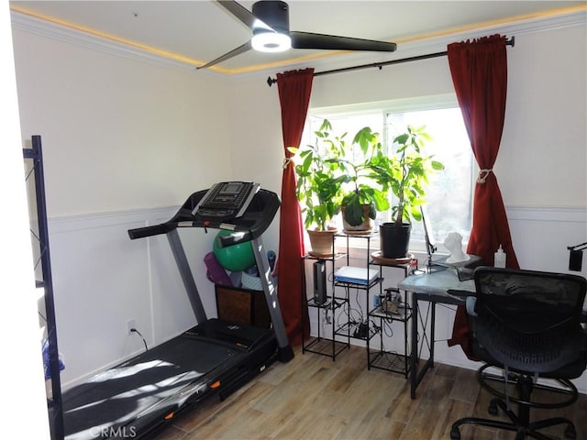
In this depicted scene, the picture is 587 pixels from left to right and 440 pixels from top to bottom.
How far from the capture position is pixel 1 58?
0.44 meters

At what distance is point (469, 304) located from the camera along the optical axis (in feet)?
7.55

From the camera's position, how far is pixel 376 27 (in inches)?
114

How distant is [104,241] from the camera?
3080mm

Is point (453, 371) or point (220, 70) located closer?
point (453, 371)

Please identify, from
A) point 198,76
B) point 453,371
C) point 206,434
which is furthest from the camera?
point 198,76

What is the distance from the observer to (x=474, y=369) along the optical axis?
315 cm

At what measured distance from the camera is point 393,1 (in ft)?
8.08

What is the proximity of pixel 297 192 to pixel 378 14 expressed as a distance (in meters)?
1.49

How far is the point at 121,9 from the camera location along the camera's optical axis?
2539 mm

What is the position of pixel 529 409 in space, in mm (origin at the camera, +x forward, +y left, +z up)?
(2490, -1428, -1145)

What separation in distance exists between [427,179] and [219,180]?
203 cm

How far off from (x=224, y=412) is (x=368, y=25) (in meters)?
2.79

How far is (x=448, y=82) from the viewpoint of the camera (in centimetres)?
310

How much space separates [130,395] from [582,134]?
3306 mm

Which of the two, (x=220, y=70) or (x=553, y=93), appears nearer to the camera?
(x=553, y=93)

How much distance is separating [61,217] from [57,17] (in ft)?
4.27

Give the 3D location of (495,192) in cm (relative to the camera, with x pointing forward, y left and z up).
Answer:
(287, -141, 19)

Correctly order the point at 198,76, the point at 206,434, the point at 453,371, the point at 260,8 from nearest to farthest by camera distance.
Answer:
the point at 260,8
the point at 206,434
the point at 453,371
the point at 198,76

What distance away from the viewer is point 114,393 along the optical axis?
2506 mm

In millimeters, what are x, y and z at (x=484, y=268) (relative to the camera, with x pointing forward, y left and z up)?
(2098, -974, -245)

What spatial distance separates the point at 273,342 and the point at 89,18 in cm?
265

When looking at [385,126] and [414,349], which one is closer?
[414,349]
